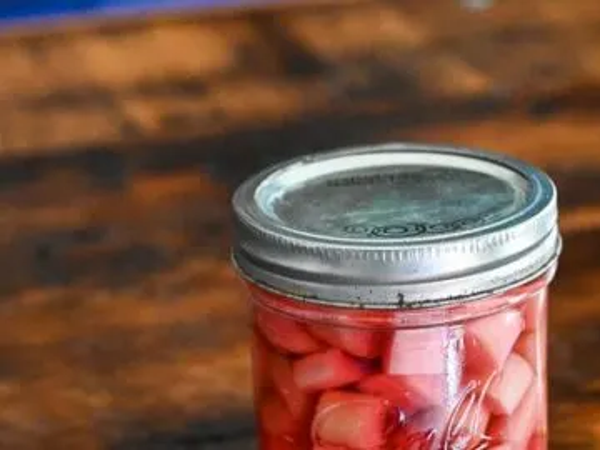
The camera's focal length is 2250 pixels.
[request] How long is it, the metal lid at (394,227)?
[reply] 87 millimeters
